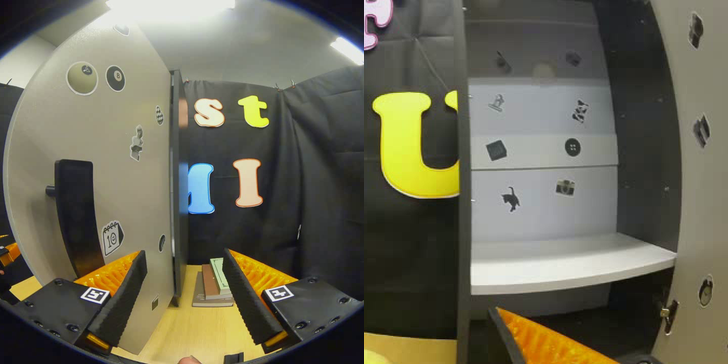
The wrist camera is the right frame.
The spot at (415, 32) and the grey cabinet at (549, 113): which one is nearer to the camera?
The grey cabinet at (549, 113).
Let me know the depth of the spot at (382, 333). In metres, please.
Around 0.802 m.
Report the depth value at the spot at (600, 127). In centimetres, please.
Around 76.9 cm.
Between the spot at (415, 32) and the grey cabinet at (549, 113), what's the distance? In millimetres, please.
Around 554 mm.
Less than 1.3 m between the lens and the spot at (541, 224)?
Yes.
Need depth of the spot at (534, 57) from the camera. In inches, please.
Around 28.4 in.
